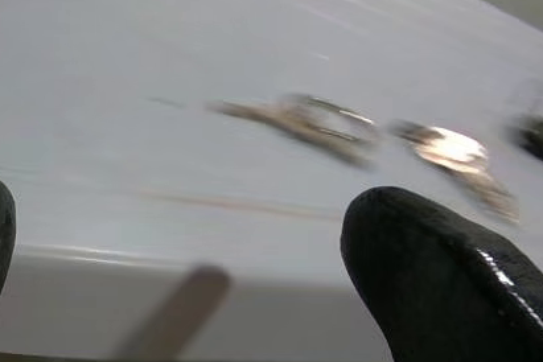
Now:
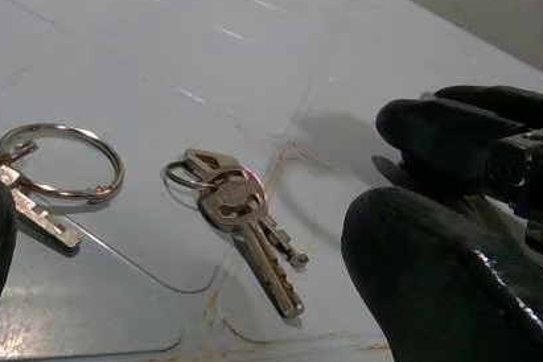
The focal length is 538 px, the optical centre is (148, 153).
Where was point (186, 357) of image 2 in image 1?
hidden
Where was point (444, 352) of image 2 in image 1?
on the gripper
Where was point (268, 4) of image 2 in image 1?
[419, 26]
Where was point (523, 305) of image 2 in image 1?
on the gripper
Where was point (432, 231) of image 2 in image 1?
on the gripper
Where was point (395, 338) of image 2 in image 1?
on the gripper
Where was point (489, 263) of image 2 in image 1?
on the gripper
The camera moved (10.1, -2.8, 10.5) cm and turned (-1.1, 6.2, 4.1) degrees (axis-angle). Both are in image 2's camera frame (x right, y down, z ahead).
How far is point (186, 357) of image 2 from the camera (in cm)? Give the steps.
Same point in image 1: hidden, so can't triangulate
Depth ≈ 12.7 cm
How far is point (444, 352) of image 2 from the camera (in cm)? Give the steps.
Same point in image 1: it moves with the camera, so can't triangulate
Depth ≈ 7.3 cm
